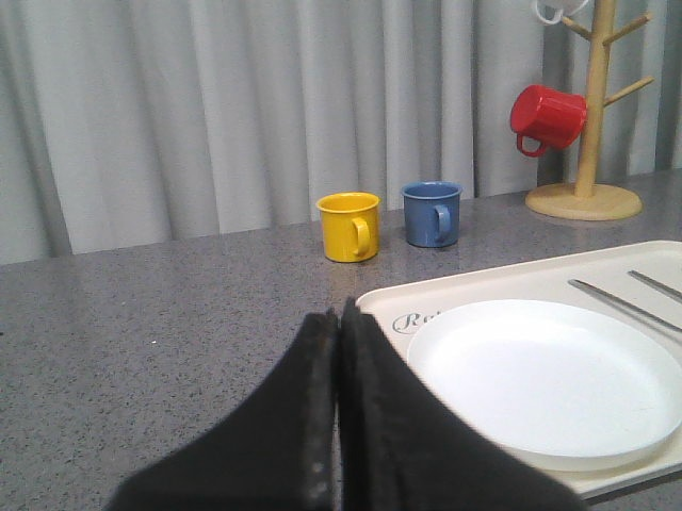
What's the z-distance of the surface at (234, 197) from the camera (centimeters)? Leave out the unit. Answer: 76
Out of the surface at (640, 132) and the surface at (55, 463), which is closer in? Answer: surface at (55, 463)
Work out how far the surface at (480, 61) is from the surface at (220, 200). (Unit: centimeters) Leave out the unit. Answer: 45
Give the depth of the surface at (480, 61) relative to the camera. (Unit: centimeters) Leave out the unit. Answer: 81
Calculate the distance from the surface at (640, 132) to the surface at (42, 466). (Unit: centimeters) Leave out the unit. Answer: 93
